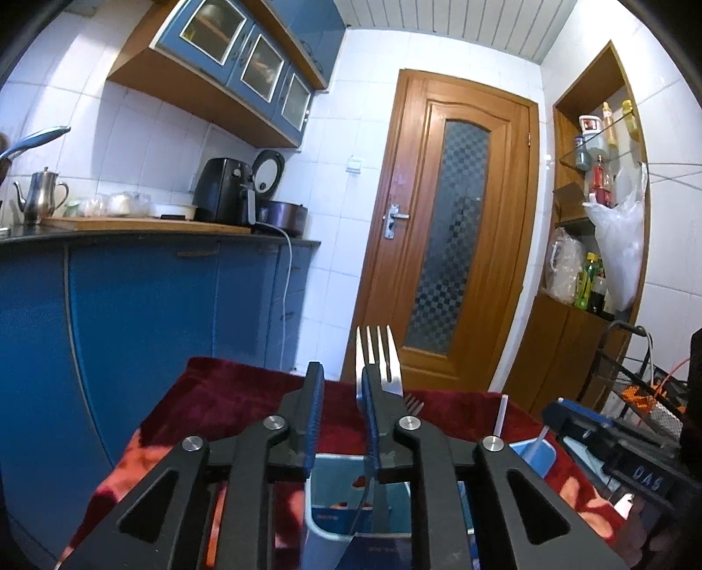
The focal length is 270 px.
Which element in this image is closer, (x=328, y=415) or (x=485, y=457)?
(x=485, y=457)

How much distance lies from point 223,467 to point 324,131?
5.368 feet

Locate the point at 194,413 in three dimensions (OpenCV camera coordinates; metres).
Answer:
(-0.182, 0.137, 0.269)

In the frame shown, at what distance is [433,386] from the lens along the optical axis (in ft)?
4.68

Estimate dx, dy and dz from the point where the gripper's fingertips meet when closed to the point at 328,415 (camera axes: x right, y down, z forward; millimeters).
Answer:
(-22, 119, 209)

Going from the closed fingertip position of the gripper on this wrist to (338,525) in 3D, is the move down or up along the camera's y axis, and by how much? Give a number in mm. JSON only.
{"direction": "down", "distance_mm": 130}

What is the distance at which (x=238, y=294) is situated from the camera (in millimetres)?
871

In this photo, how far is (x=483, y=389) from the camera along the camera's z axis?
1359mm

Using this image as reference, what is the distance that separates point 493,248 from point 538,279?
29.4cm

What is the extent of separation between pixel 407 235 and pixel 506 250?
0.54 m

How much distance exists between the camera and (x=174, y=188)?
0.96 metres

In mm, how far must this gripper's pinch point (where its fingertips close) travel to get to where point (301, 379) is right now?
307

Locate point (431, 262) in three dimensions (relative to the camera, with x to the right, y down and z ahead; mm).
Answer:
(441, -193, 1330)

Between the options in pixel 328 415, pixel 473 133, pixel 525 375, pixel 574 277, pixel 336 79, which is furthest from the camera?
pixel 336 79

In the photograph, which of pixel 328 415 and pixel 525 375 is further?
pixel 525 375

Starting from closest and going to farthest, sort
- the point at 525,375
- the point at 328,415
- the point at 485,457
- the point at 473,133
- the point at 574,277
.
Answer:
the point at 485,457 < the point at 328,415 < the point at 574,277 < the point at 525,375 < the point at 473,133

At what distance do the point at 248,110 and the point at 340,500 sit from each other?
49.25 inches

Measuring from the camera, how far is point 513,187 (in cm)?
115.2

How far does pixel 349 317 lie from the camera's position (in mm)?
1501

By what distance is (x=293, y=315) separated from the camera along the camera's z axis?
1.42m

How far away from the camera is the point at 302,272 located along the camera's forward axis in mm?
1407

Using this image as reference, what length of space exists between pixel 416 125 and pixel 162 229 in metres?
1.33

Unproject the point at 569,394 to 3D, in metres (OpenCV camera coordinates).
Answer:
(0.772, 0.326, 0.652)

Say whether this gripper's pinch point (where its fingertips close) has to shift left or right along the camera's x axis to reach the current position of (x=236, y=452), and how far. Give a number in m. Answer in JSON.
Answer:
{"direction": "left", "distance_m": 0.031}

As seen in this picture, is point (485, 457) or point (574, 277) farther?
point (574, 277)

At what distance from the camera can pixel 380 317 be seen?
1.43 m

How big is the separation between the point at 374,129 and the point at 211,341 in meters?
1.32
